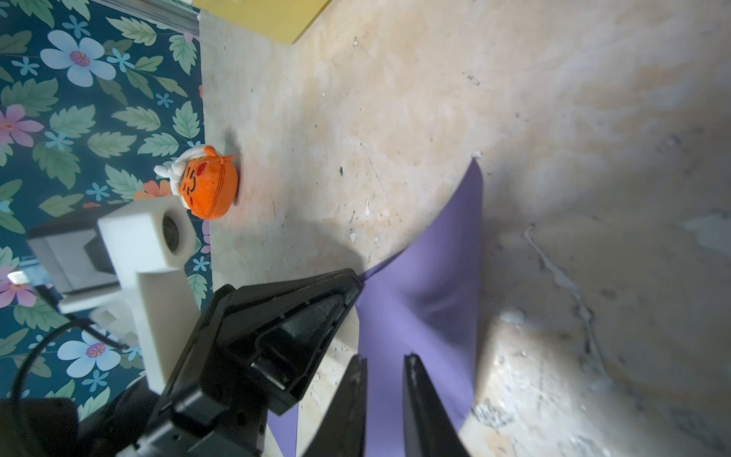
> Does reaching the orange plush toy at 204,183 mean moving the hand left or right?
Left
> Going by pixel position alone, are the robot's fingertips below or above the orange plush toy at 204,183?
Below
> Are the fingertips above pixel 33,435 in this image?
Yes
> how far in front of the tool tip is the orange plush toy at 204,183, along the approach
25.6 centimeters
